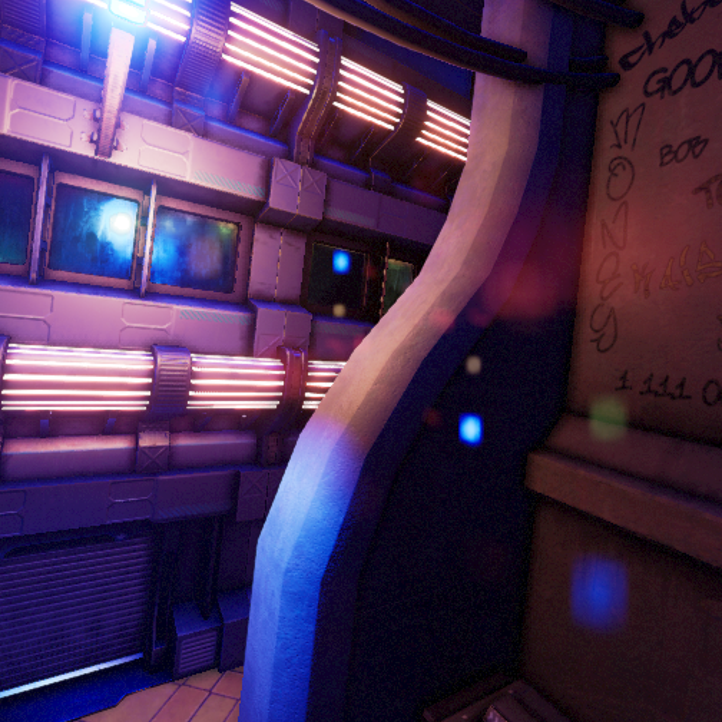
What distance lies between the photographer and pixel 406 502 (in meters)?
4.90

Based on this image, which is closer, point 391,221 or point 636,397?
point 636,397

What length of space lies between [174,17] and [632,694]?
938 centimetres

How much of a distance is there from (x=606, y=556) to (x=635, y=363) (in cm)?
229

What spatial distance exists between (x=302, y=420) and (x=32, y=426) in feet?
12.1

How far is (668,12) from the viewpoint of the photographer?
5.12 meters

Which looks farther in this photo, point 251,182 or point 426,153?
point 426,153

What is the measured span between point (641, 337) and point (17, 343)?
739 cm

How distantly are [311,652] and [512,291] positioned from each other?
424cm

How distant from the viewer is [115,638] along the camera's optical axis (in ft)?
23.6

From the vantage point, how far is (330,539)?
4222mm

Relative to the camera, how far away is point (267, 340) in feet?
23.1

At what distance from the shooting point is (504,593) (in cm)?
591

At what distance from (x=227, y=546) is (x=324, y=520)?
4.14 m

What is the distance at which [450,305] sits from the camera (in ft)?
15.5

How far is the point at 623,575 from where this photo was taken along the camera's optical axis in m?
5.03

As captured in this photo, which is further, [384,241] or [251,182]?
[384,241]

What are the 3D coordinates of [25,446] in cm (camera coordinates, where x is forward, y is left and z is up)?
(614, 414, -103)

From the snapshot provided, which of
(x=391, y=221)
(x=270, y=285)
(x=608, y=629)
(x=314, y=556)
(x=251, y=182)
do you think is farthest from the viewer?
(x=391, y=221)

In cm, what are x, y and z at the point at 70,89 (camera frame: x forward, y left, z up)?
(581, 357, 339)

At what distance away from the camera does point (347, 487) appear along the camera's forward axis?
4.27m

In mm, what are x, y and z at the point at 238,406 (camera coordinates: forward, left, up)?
(6705, 1699, -617)

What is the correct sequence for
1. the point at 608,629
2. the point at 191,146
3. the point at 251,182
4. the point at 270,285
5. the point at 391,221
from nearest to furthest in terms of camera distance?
the point at 608,629
the point at 191,146
the point at 251,182
the point at 270,285
the point at 391,221
